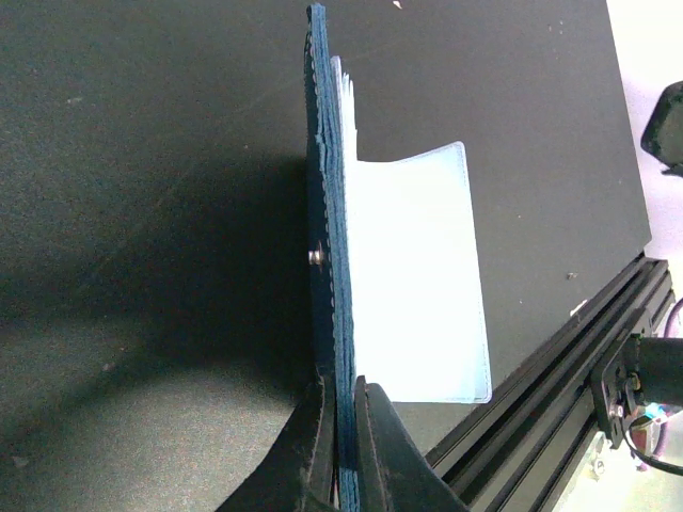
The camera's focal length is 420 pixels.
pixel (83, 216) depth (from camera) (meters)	0.112
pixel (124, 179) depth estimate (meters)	0.121
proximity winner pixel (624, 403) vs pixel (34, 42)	pixel (34, 42)
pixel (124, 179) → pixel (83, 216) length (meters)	0.016
